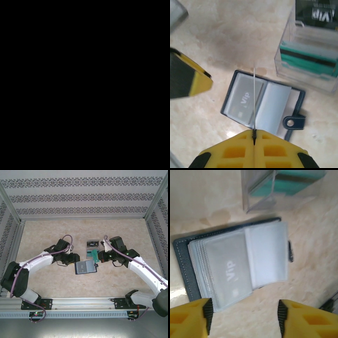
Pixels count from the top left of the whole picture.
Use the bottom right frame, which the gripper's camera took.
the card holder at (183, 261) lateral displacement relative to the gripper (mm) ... 63 left
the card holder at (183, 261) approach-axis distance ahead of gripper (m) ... 0.054
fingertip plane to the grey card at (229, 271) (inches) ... 3.0
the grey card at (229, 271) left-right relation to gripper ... left
